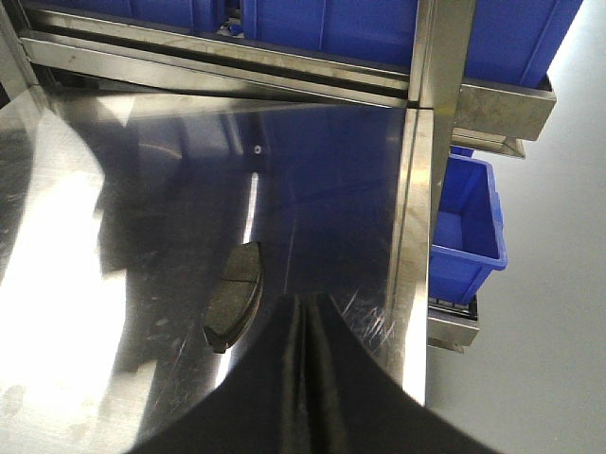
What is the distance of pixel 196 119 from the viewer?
0.632 m

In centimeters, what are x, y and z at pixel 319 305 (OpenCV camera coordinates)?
(0.4, 2.2, 11.0)

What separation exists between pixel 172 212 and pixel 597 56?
256.9 centimetres

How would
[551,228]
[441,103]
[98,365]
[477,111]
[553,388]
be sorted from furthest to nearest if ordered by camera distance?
1. [551,228]
2. [553,388]
3. [477,111]
4. [441,103]
5. [98,365]

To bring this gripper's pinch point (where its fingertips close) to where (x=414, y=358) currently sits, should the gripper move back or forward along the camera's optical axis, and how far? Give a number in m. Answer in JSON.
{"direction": "forward", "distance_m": 0.235}

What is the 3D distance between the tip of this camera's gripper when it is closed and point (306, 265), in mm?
310

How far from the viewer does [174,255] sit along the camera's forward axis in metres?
0.446

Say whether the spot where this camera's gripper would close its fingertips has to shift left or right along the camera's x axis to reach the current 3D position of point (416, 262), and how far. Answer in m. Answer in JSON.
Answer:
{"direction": "right", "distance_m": 0.103}

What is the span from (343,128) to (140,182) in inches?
10.11

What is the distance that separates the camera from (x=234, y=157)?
22.26 inches

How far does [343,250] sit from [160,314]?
0.172m

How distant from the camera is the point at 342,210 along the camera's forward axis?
1.589 feet

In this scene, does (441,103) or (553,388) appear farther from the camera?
(553,388)

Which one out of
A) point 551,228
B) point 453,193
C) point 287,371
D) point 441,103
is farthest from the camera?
point 551,228

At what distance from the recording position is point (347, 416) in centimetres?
6.7

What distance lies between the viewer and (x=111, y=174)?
54.9 centimetres

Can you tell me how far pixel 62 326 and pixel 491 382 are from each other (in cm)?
108.1

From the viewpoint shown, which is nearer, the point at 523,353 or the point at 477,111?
the point at 477,111

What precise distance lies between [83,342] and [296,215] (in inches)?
8.80

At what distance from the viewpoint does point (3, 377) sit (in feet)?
1.172

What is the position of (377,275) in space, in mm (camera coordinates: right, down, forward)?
(66, 58, 417)

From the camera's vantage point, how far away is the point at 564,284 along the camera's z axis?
1377 mm

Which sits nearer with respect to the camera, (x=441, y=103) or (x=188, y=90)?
(x=441, y=103)

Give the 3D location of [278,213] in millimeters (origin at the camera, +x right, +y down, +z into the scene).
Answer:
(-25, 2, 485)

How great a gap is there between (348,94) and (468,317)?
713mm

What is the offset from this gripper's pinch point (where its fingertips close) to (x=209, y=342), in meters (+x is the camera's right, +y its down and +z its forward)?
(-0.074, 0.075, 0.252)

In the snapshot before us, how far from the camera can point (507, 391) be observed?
3.789 ft
